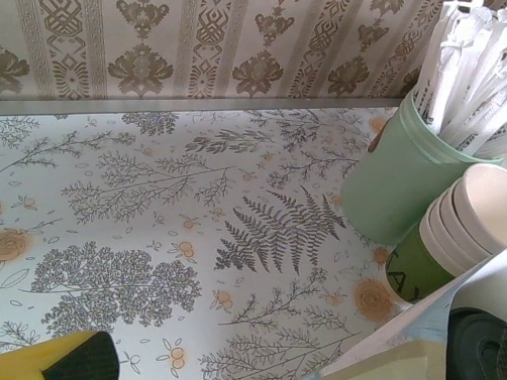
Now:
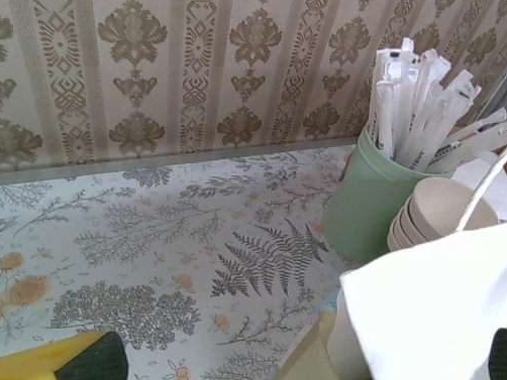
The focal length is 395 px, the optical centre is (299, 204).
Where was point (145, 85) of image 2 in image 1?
[155, 13]
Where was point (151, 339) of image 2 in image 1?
[146, 313]
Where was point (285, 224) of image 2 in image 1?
[300, 192]
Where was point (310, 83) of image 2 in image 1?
[344, 31]
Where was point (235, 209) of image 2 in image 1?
[247, 169]
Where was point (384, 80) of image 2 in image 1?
[449, 40]
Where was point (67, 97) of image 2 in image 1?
[59, 17]
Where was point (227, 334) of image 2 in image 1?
[230, 313]
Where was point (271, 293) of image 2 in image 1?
[280, 270]
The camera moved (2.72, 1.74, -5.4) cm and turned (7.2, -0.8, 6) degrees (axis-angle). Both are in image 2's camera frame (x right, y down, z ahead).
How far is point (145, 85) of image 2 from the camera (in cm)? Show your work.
In image 1: (155, 13)
Lens distortion: small
Without the rotation = (155, 13) rotated by (-7.2, 0.8, -6) degrees = (152, 86)
Disparity in x = 152 − 145 = 7 px, too small to triangulate
Depth ≈ 46.7 cm
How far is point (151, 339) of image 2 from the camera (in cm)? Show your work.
In image 1: (146, 313)
Lens distortion: small
Without the rotation = (146, 313) rotated by (-7.2, 0.8, -6) degrees = (161, 384)
Disparity in y = 384 − 339 = 45 px
Pixels from centre = 384 − 204 = 180 px
Depth = (focal length × move down − pixels from centre × move ahead) ÷ disparity = (395 × 1.74 − 180 × (-5.4)) ÷ 45 = (687.3 − (-972)) ÷ 45 = 1659.3 ÷ 45 = 36.9 cm
